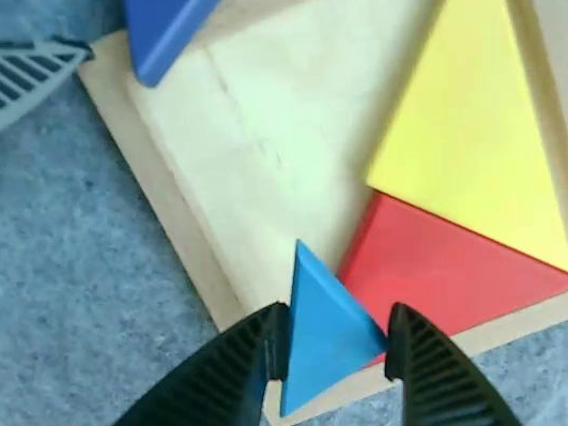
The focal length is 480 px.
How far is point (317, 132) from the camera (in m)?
0.13
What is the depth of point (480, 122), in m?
0.13
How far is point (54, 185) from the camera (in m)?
0.13
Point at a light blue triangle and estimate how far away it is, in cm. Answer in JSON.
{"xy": [322, 340], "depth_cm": 11.2}
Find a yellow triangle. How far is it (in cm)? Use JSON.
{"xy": [472, 132], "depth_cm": 12.7}
